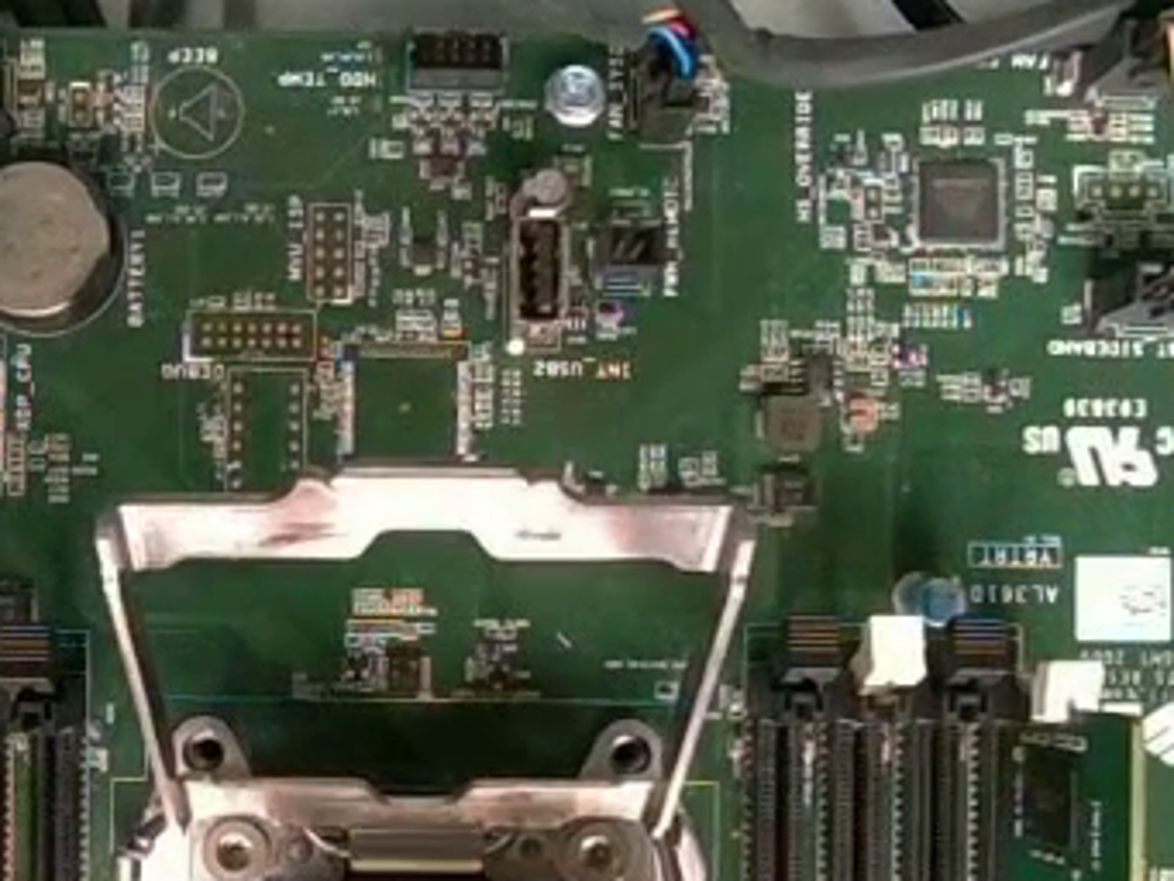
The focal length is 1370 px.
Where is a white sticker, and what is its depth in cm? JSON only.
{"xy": [1124, 593], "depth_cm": 18.1}
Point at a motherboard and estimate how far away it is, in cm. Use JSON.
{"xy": [955, 497], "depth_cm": 18.1}
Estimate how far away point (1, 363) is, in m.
0.18
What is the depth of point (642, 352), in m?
0.18
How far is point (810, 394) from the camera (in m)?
0.18
